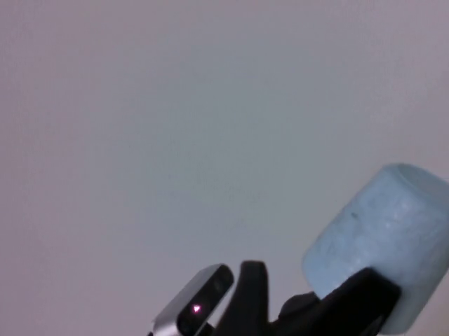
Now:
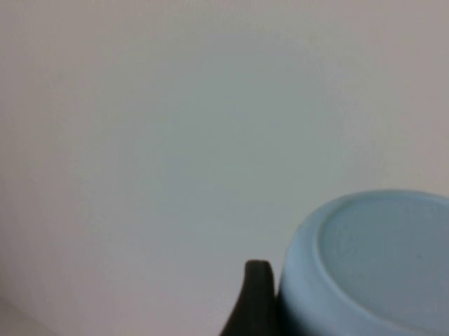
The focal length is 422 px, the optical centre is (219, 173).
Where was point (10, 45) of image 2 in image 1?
out of view
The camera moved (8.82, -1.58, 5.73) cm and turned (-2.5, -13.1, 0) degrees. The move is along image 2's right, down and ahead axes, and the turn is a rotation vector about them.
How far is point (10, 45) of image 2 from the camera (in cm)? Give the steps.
Match in image 1: out of view, so can't triangulate
Depth by eye ≈ 47.8 cm
